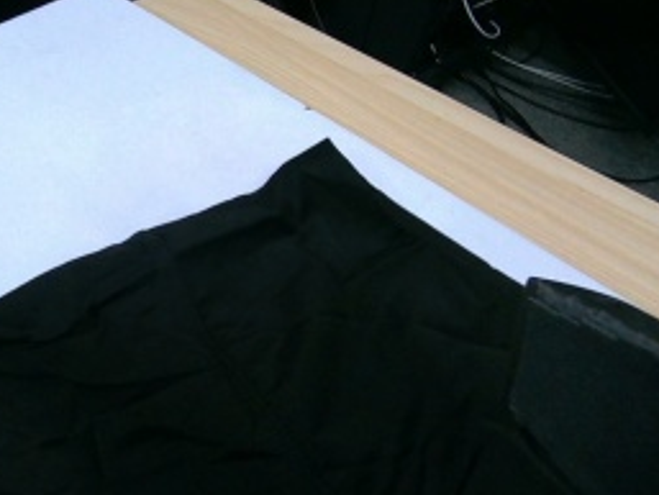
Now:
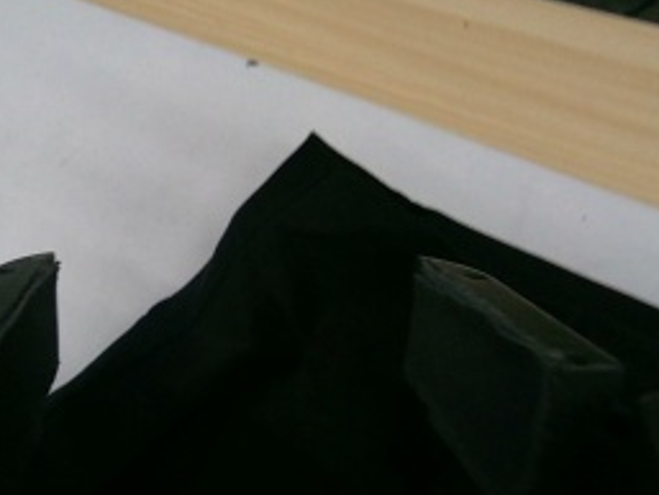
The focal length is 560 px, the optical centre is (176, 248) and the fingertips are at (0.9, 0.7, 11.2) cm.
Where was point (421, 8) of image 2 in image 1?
[415, 105]
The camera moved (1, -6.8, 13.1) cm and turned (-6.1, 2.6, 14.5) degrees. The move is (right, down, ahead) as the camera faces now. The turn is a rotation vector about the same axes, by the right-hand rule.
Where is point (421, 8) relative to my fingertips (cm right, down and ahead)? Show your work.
Same point in image 1: (415, 105)
Lens distortion: small
Without the rotation = (415, 105) rotated by (6.1, -2.6, -14.5) degrees = (343, -11)
Parallax in x = 343 − 421 = -78 px
Pixels from centre = 343 − 176 = 167 px
Depth = (focal length × move right − pixels from centre × move ahead) ÷ parallax = (560 × 1 − 167 × 13.1) ÷ (-78) = (560 − 2187.7) ÷ (-78) = -1627.7 ÷ (-78) = 20.9 cm
Right of the camera ≈ 9.3 cm
Down from the camera ≈ -9.0 cm
Offset = (right, down, depth) − fingertips = (9.3, -9.0, 20.9) − (0.9, 0.7, 11.2) = (8.4, -9.7, 9.7) cm
Between the fingers? no
